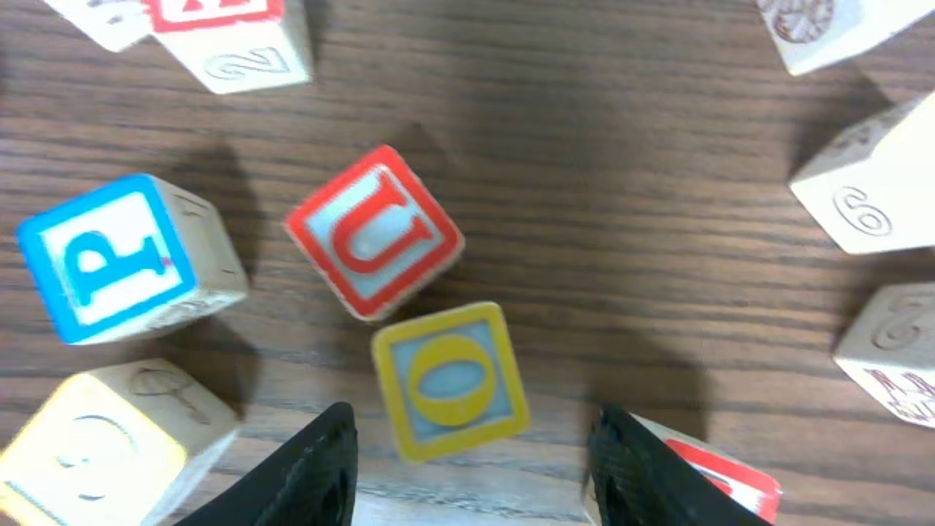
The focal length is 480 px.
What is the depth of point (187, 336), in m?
0.13
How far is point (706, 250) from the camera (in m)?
0.14
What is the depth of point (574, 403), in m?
0.14
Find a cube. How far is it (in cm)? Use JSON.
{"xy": [443, 352], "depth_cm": 10.4}
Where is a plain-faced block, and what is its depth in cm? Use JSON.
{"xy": [884, 355], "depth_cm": 12.6}
